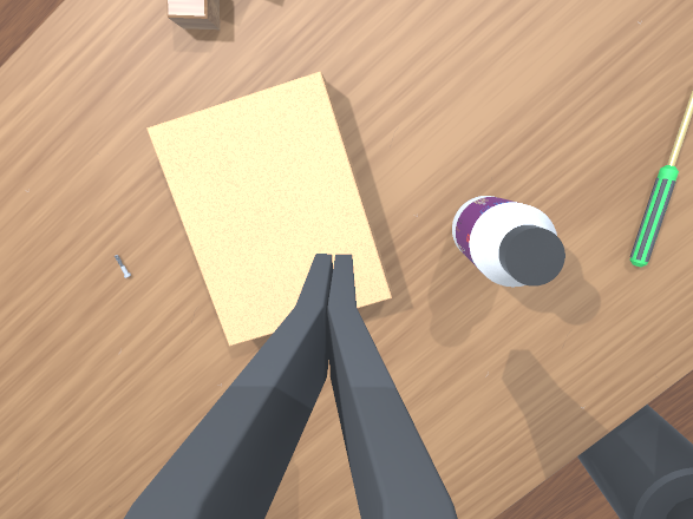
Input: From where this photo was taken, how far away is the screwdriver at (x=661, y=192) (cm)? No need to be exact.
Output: About 29 cm from the camera.
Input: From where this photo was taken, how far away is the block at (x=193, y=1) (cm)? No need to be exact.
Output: 28 cm or so.
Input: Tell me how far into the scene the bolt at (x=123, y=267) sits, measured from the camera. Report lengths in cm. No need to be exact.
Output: Around 34 cm.
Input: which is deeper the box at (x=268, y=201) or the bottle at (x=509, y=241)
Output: The box, it's more distant.
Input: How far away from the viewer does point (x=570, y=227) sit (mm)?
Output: The camera is 315 mm from point (x=570, y=227).
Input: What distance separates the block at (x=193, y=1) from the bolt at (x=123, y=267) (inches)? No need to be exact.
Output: I get 8 in.
